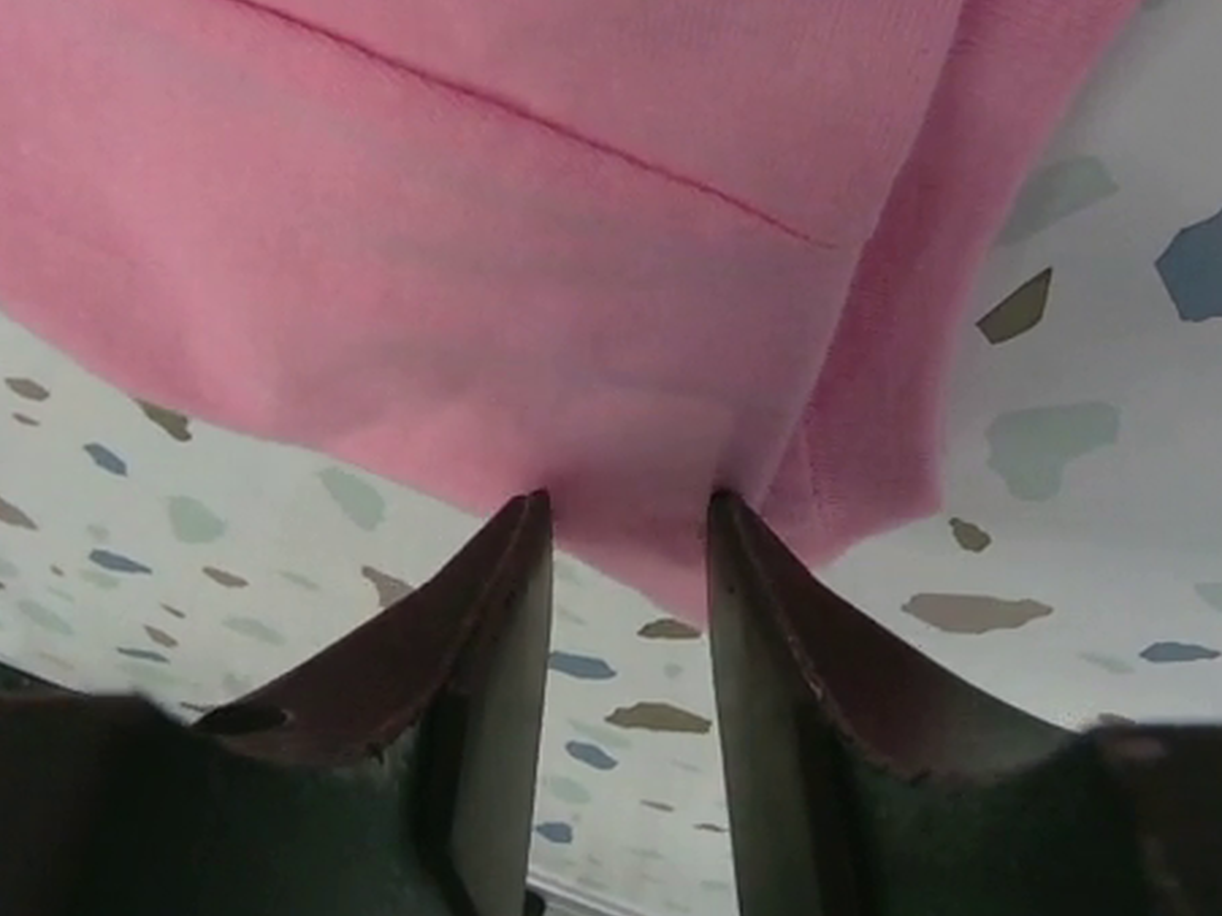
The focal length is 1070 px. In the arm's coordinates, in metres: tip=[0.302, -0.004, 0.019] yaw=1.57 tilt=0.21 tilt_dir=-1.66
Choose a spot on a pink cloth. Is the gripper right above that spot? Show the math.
Pink cloth: pixel (472, 107)
Going straight down, the gripper lands at: (630, 497)
Error right in the image: about -0.017 m
Error up in the image: about 0.061 m
Image right, in the arm's axes = (cos(yaw), sin(yaw)) = (cos(1.57), sin(1.57)) = (0.001, 1.000)
Image up, in the arm's axes = (-sin(yaw), cos(yaw)) = (-1.000, 0.001)
Move = error right * image right + error up * image up = -0.017 * (0.001, 1.000) + 0.061 * (-1.000, 0.001) = (-0.061, -0.017) m
New position = tip + move = (0.302, -0.004) + (-0.061, -0.017) = (0.241, -0.021) m
Distance to move = sqrt((-0.061)^2 + (-0.017)^2) = 0.063 m
Lined up (within 0.02 m)? 0.063 >= 0.02, so no
